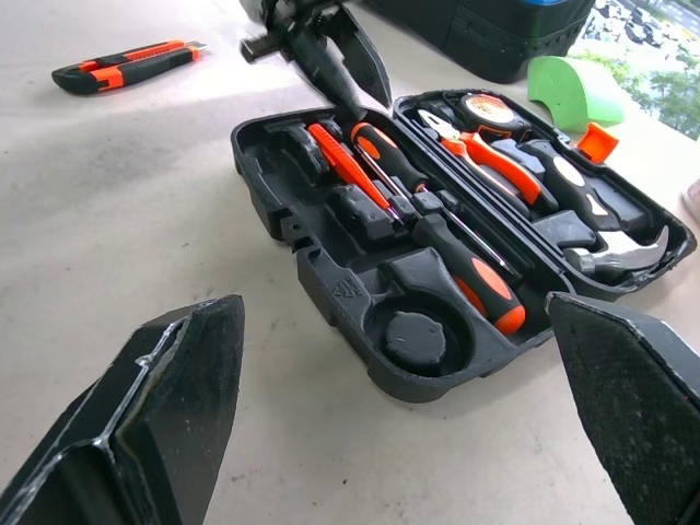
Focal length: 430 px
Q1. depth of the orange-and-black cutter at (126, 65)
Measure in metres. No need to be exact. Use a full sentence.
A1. From the lens, the orange-and-black cutter at (126, 65) is about 0.37 m away.

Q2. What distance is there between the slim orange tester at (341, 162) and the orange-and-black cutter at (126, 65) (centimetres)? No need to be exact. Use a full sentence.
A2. The distance from the slim orange tester at (341, 162) to the orange-and-black cutter at (126, 65) is 22 cm.

